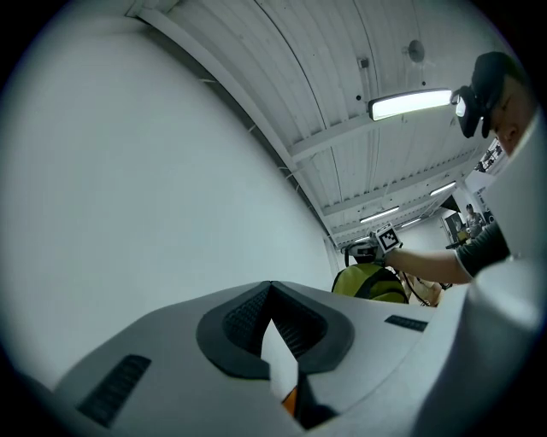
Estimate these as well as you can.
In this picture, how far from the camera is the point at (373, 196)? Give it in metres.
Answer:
Close to 2.482 metres.
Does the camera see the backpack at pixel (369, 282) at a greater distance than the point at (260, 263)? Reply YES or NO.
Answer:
NO
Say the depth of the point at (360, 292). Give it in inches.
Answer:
I'd estimate 10.8 inches.
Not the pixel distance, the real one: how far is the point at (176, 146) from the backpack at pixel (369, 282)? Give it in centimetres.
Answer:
It's about 75.4 centimetres.
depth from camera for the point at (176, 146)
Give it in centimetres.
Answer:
It's roughly 36.3 centimetres from the lens.
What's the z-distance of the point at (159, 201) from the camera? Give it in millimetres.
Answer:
It's about 278 millimetres away.
